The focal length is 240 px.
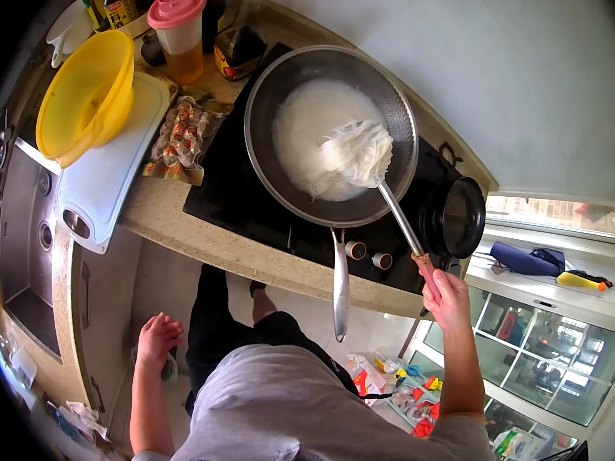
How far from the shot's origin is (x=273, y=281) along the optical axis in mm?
506

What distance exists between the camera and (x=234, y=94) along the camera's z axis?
42.7 centimetres

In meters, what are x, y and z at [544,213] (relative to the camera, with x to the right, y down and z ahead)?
(1.544, -0.105, 0.953)

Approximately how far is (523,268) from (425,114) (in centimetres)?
127.5

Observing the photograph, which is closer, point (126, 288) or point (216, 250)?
point (216, 250)

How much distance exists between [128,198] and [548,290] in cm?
196.5

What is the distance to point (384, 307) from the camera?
0.63m

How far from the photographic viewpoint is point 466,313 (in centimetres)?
31.8

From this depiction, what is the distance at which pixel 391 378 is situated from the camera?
1450mm

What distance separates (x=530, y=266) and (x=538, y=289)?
162mm

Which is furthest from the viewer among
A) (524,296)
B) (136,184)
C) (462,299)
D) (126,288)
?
(524,296)

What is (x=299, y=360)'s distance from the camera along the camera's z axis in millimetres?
371

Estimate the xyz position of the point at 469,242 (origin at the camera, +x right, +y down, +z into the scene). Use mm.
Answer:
(499, 39, 607)

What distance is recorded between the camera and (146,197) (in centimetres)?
39.9

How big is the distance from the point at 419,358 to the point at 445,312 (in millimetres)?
1736

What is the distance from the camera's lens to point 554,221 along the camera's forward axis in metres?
0.87

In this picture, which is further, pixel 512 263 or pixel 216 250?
pixel 512 263

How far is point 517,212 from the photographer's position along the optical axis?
1.21m

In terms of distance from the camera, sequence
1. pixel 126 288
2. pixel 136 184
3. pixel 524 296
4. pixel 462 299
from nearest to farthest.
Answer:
pixel 462 299 → pixel 136 184 → pixel 126 288 → pixel 524 296

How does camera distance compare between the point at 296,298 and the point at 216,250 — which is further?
the point at 296,298

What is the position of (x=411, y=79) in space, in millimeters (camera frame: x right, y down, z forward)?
(260, -396, 479)

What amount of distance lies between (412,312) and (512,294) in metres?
1.21

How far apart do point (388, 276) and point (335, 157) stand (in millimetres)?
544
